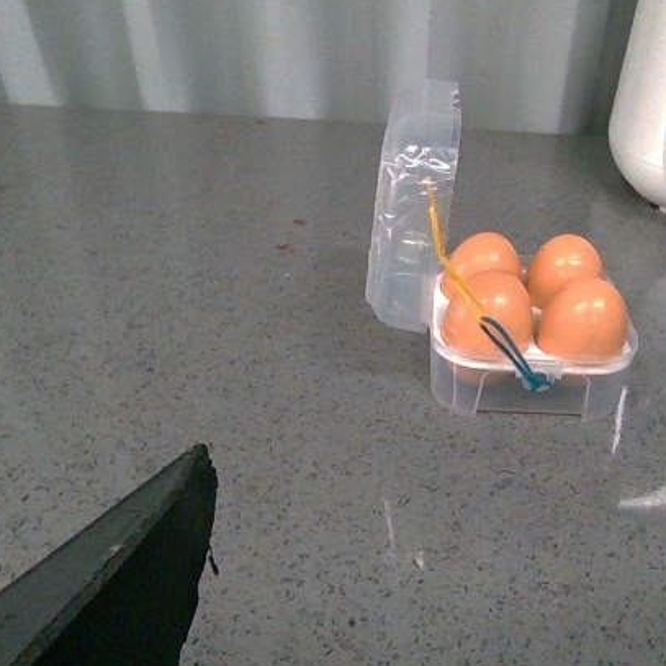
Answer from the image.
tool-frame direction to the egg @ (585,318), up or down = down
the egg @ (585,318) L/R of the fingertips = right
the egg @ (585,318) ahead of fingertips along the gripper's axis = 18.5 centimetres
